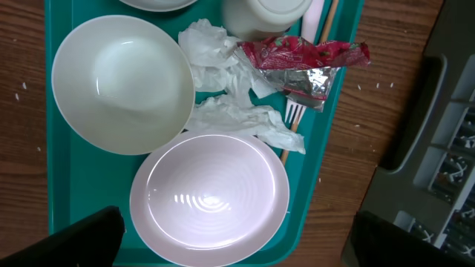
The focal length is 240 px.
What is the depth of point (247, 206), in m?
0.312
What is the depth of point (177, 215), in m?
0.297
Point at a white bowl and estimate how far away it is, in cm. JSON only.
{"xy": [122, 77], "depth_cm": 24.4}
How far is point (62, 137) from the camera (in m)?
0.249
